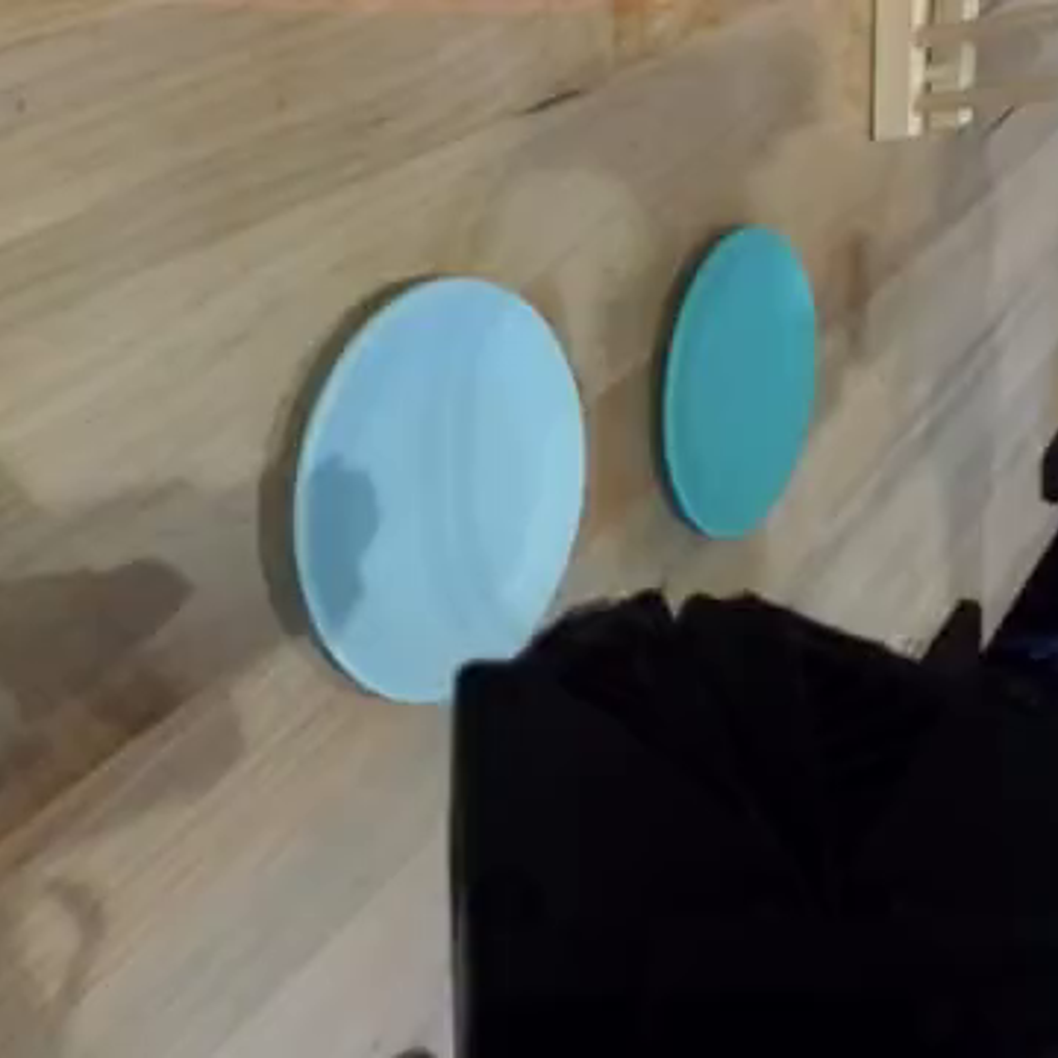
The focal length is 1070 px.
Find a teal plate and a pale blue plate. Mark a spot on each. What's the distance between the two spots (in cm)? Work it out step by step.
Teal plate: at (739, 383), depth: about 40.5 cm
Pale blue plate: at (439, 483), depth: about 29.1 cm
Gap across the image: about 12.3 cm
Depth gap = 40.5 - 29.1 = 11.4 cm
Total distance = sqrt(gap across the image^2 + depth gap^2) = sqrt(12.3^2 + 11.4^2) = 16.8 cm
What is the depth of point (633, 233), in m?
0.347
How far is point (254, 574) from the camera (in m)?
0.255
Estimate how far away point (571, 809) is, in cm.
13.6
